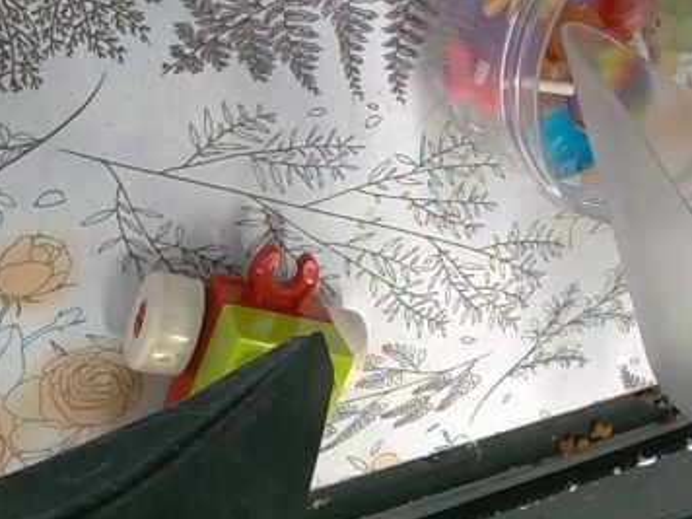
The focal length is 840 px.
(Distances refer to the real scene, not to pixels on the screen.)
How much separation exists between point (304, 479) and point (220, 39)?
5.19 inches

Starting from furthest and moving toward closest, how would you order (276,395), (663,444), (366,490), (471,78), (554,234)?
(663,444) > (366,490) > (554,234) > (471,78) > (276,395)

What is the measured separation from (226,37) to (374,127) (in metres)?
0.05

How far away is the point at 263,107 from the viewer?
0.24m

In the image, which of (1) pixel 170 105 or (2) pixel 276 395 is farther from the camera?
(1) pixel 170 105

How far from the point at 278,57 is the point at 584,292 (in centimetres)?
14.1

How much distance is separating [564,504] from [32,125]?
247 millimetres

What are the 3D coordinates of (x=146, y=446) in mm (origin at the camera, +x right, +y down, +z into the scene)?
(-21, 21, 101)

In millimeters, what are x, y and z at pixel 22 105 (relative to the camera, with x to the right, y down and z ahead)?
(-76, -37, 223)

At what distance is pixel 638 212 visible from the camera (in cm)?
16.9

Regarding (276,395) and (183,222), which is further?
(183,222)

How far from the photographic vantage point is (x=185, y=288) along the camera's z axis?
0.24 meters

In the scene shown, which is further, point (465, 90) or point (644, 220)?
point (465, 90)

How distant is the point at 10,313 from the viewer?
0.804 feet

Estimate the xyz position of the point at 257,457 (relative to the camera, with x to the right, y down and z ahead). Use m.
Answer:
(-0.011, 0.026, 0.117)

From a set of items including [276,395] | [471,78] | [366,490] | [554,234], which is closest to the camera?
[276,395]

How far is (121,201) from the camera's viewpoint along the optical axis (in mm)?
240

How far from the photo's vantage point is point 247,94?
23.7 centimetres

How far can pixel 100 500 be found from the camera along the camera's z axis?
8.4cm

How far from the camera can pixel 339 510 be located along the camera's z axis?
0.31m

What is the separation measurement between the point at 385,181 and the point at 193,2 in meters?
0.07

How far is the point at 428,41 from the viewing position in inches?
9.62
